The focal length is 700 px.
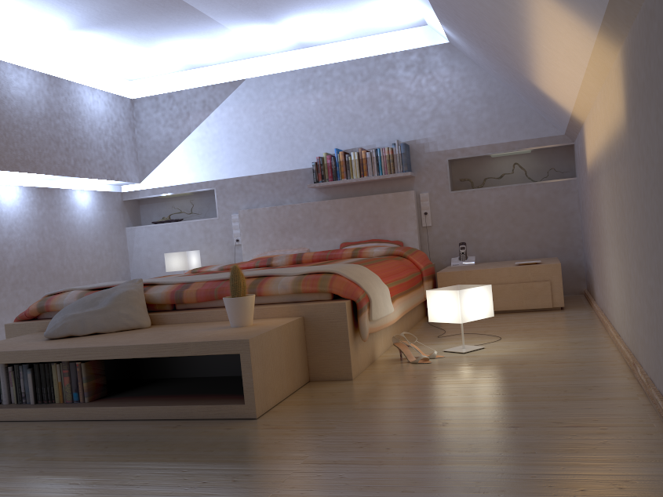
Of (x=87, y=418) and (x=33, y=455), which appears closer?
(x=33, y=455)

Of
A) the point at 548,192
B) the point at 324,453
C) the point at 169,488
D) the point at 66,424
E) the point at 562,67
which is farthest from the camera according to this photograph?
the point at 548,192

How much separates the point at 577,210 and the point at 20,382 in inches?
174

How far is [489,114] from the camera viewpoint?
5.89 metres

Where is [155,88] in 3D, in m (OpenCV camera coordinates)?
(-1.71, -1.56, 6.75)

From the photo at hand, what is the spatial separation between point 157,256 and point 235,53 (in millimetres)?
2101

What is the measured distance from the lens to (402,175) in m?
5.89

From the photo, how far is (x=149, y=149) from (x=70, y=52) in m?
1.32

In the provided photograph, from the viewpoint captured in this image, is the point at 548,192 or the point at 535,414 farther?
the point at 548,192

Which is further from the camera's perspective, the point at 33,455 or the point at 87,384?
the point at 87,384

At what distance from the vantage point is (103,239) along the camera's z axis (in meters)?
6.54

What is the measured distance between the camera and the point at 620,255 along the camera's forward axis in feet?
10.3

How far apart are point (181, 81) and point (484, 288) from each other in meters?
4.19

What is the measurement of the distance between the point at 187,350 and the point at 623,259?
6.14 ft

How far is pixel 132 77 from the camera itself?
6715 mm

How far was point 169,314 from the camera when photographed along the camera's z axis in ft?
11.2

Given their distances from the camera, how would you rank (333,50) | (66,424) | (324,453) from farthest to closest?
(333,50) > (66,424) > (324,453)

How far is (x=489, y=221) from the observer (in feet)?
19.4

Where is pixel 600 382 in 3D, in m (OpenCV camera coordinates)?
(1.03, 0.52, 2.70)

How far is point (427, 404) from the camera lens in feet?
8.52

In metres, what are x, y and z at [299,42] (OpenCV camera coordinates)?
(-0.28, -1.80, 6.12)

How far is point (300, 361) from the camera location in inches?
123

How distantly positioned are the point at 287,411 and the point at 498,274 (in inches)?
107
